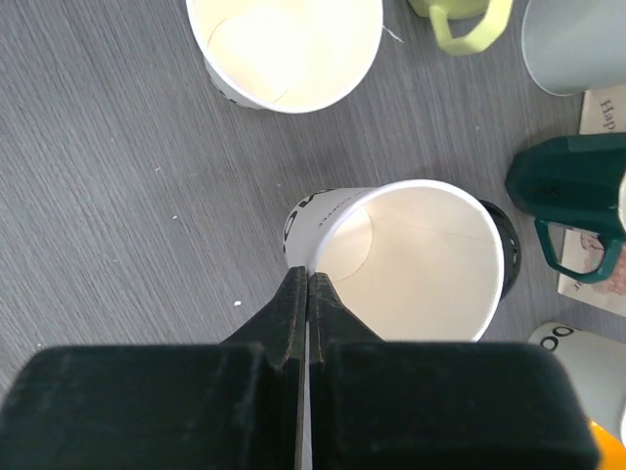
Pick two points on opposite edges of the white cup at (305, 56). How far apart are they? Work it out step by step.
Real size: about 7.6 cm
Edge pixels: (204, 56), (374, 56)
Size in the image = 374 - 204 = 170 px
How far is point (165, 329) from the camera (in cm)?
28.2
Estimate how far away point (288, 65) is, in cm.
27.3
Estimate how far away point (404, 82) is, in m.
0.305
